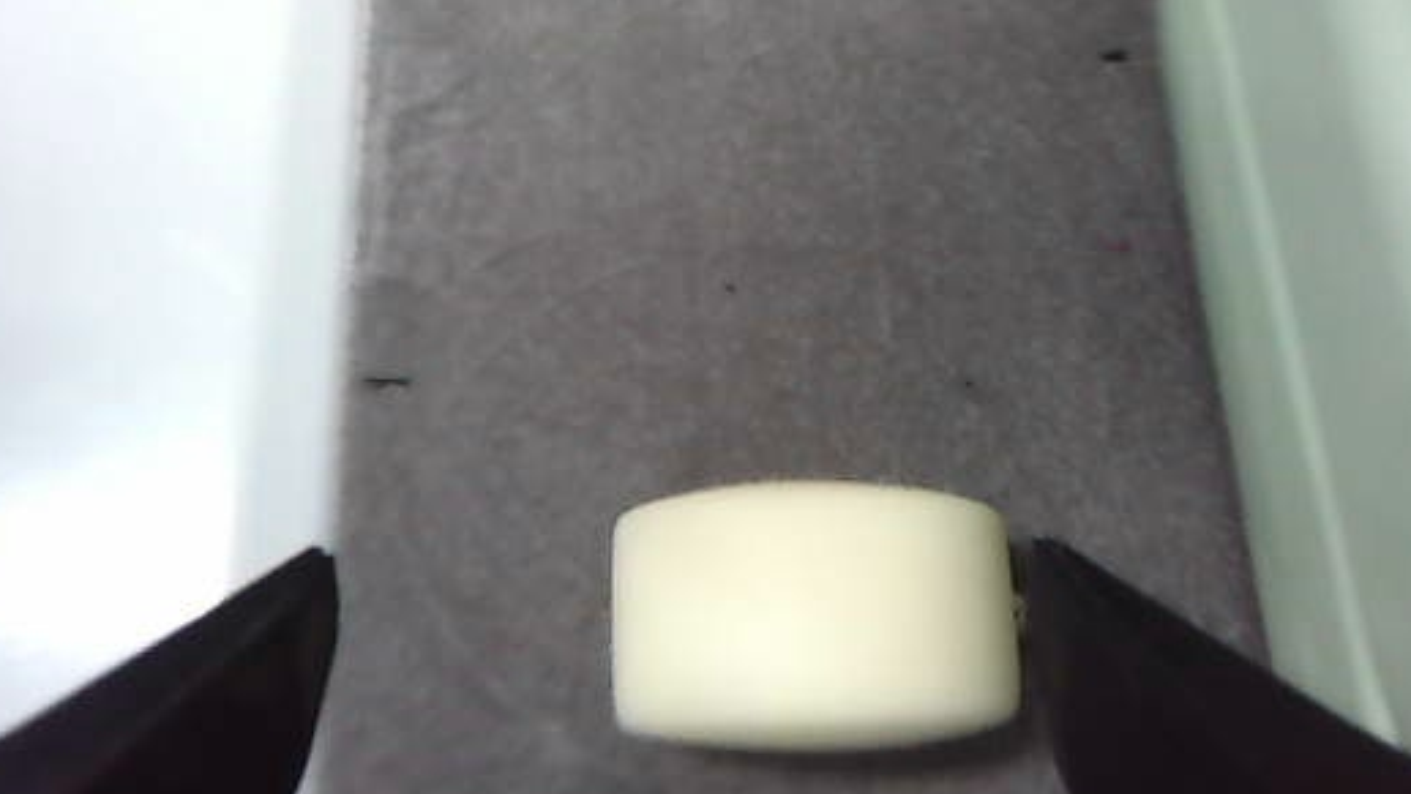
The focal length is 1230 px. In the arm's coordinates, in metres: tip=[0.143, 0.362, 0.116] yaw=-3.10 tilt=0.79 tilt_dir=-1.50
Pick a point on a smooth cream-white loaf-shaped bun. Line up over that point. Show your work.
Smooth cream-white loaf-shaped bun: at (811, 612)
Where the gripper would land: (697, 660)
Error right in the image ≈ 0.016 m
Error up in the image ≈ 0.006 m
Image right, in the arm's axes = (cos(yaw), sin(yaw)) = (cos(-3.10), sin(-3.10)) = (-0.999, -0.042)
Image up, in the arm's axes = (-sin(yaw), cos(yaw)) = (0.042, -0.999)
Move = error right × image right + error up × image up = 0.016 × (-0.999, -0.042) + 0.006 × (0.042, -0.999) = (-0.016, -0.007) m
Target = tip + move = (0.143, 0.362) + (-0.016, -0.007) = (0.127, 0.355) m
Distance to move = √((-0.016)² + (-0.007)²) = 0.017 m
Lined up already (within 0.02 m)? 0.017 < 0.02, so yes
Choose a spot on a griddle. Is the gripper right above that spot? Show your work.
Griddle: at (1385, 186)
Where the gripper would land: (697, 660)
Error right in the image ≈ 0.082 m
Error up in the image ≈ 0.049 m
Image right, in the arm's axes = (cos(yaw), sin(yaw)) = (cos(-3.10), sin(-3.10)) = (-0.999, -0.042)
Image up, in the arm's axes = (-sin(yaw), cos(yaw)) = (0.042, -0.999)
Move = error right × image right + error up × image up = 0.082 × (-0.999, -0.042) + 0.049 × (0.042, -0.999) = (-0.080, -0.052) m
Target = tip + move = (0.143, 0.362) + (-0.080, -0.052) = (0.063, 0.310) m
Distance to move = √((-0.080)² + (-0.052)²) = 0.095 m
Lined up (within 0.02 m)? 0.095 ≥ 0.02, so no
